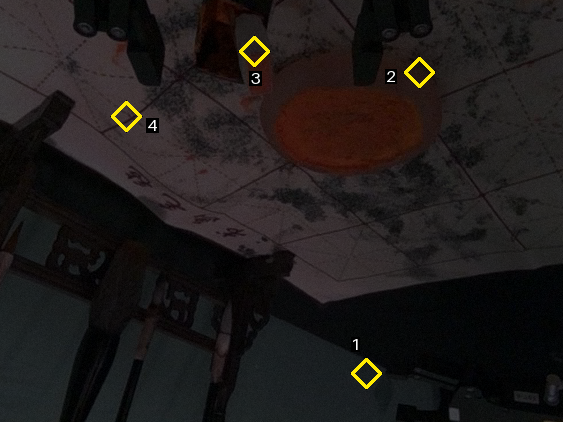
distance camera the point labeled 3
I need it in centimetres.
14.4 cm
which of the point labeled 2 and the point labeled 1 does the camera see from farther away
The point labeled 1
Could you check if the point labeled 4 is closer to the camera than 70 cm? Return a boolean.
True
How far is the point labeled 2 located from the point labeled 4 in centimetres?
18.1 cm
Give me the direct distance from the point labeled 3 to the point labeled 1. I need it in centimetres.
74.9 cm
